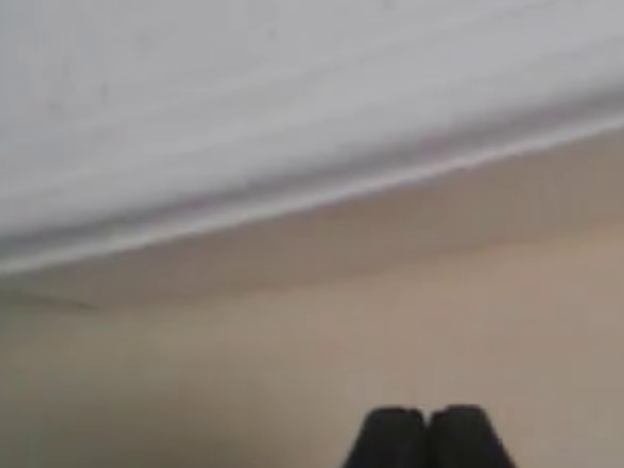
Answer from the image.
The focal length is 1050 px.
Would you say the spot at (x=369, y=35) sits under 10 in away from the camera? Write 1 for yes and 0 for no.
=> 1
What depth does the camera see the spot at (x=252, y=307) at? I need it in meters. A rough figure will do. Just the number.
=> 0.20
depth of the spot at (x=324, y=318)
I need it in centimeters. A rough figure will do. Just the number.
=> 19
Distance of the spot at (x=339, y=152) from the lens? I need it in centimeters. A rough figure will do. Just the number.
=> 12
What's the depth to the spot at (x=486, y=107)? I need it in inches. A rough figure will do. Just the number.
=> 5
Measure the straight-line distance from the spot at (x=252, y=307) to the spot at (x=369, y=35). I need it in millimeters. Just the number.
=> 88
